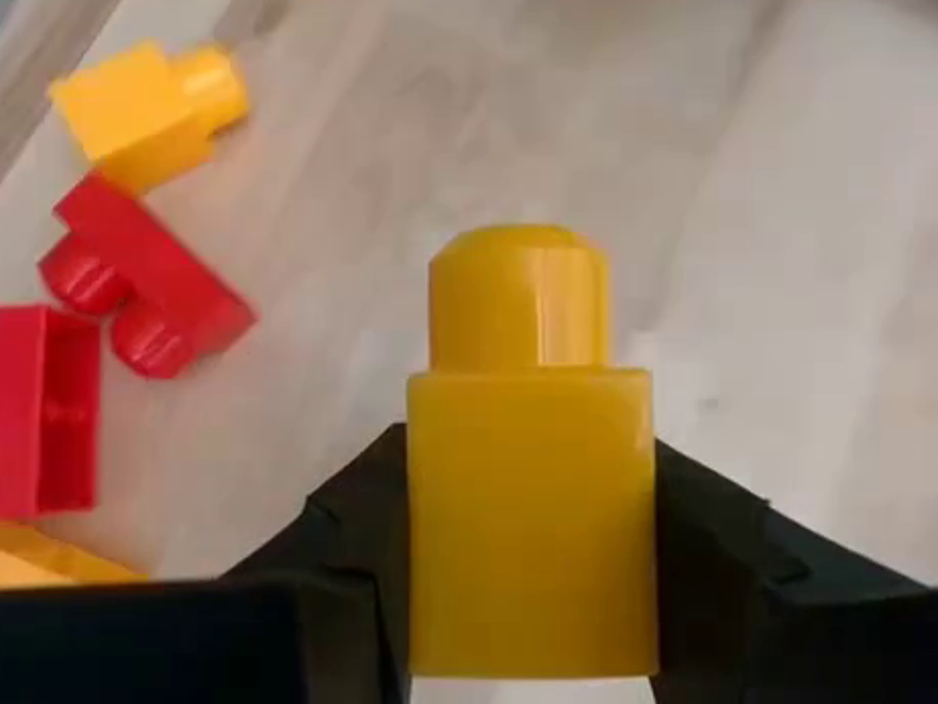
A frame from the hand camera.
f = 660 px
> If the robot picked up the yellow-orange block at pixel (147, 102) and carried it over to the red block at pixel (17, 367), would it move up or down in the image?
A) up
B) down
B) down
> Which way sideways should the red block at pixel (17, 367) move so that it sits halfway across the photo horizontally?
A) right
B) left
A) right
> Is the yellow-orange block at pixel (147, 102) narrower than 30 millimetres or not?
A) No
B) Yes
A) No
